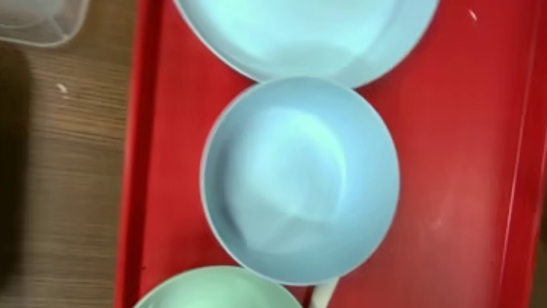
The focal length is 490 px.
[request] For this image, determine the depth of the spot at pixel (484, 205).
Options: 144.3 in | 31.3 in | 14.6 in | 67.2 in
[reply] 14.6 in
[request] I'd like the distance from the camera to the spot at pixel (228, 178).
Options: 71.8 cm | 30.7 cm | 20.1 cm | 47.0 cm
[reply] 30.7 cm
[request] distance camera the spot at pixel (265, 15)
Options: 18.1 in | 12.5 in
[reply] 12.5 in
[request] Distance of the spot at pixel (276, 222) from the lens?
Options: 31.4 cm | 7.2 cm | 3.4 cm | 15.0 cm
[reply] 31.4 cm
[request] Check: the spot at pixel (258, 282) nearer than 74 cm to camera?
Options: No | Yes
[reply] Yes
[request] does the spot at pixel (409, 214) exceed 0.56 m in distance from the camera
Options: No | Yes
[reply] No
